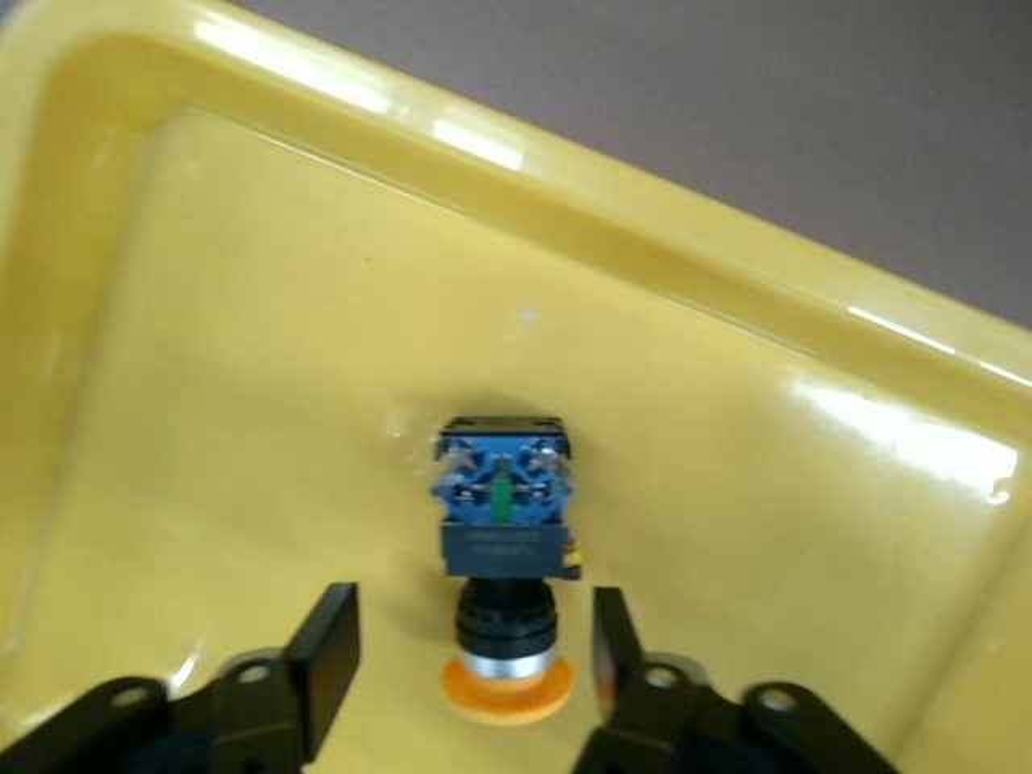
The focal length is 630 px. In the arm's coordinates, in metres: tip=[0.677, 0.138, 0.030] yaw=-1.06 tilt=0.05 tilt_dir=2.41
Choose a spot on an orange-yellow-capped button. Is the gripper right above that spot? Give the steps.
Orange-yellow-capped button: pixel (503, 547)
Going straight down, the gripper lands at: (481, 603)
Gap right in the image ≈ 0.006 m
Gap up in the image ≈ 0.017 m
Image right, in the arm's axes = (cos(yaw), sin(yaw)) = (cos(-1.06), sin(-1.06)) = (0.489, -0.872)
Image up, in the arm's axes = (-sin(yaw), cos(yaw)) = (0.872, 0.489)
Move = gap right · image right + gap up · image up = 0.006 · (0.489, -0.872) + 0.017 · (0.872, 0.489) = (0.018, 0.003) m
Target = tip + move = (0.677, 0.138) + (0.018, 0.003) = (0.695, 0.141) m
Distance to move = √(0.018² + 0.003²) = 0.018 m
Lined up (within 0.02 m)? 0.018 < 0.02, so yes
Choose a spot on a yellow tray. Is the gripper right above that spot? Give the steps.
Yellow tray: pixel (241, 291)
Going straight down, the gripper lands at: (481, 603)
Gap right in the image ≈ -0.073 m
Gap up in the image ≈ 0.087 m
Image right, in the arm's axes = (cos(yaw), sin(yaw)) = (cos(-1.06), sin(-1.06)) = (0.489, -0.872)
Image up, in the arm's axes = (-sin(yaw), cos(yaw)) = (0.872, 0.489)
Move = gap right · image right + gap up · image up = -0.073 · (0.489, -0.872) + 0.087 · (0.872, 0.489) = (0.040, 0.106) m
Target = tip + move = (0.677, 0.138) + (0.040, 0.106) = (0.717, 0.244) m
Distance to move = √(0.040² + 0.106²) = 0.113 m
Lined up (within 0.02 m)? 0.113 ≥ 0.02, so no
